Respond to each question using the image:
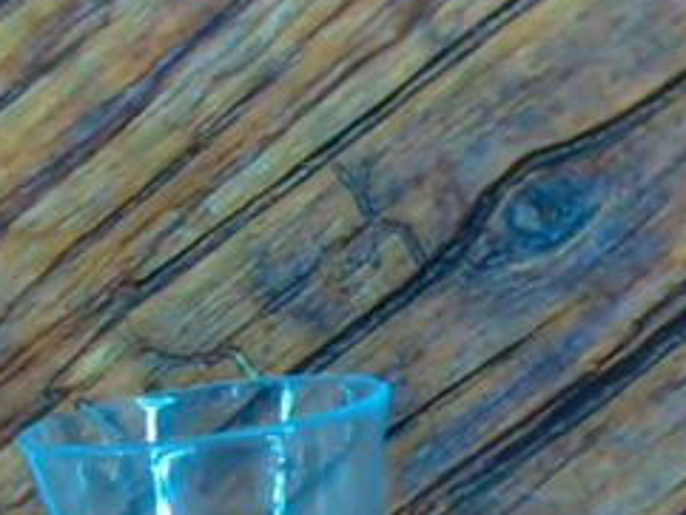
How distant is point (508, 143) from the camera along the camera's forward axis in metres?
0.363

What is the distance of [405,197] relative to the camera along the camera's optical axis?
0.361 m

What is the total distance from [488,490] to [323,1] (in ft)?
0.468

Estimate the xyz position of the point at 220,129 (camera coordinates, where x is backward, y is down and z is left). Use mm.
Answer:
(-360, -36, 34)

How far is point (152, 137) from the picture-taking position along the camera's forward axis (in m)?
0.359

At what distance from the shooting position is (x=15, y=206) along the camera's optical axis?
35.5 cm

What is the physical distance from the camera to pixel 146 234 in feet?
1.172

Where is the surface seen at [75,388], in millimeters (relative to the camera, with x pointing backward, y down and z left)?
(-354, 37, 75)

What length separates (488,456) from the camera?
14.11 inches

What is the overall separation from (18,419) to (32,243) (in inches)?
1.97

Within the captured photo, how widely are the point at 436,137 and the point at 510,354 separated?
6.3 cm

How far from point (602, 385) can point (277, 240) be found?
0.319 ft

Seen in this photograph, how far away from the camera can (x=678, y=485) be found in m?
0.360

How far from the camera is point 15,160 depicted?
1.168 feet

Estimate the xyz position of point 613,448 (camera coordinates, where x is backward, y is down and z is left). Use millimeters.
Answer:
(-360, 52, -74)

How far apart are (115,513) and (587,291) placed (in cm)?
14.2

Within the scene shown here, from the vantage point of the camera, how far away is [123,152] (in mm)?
358
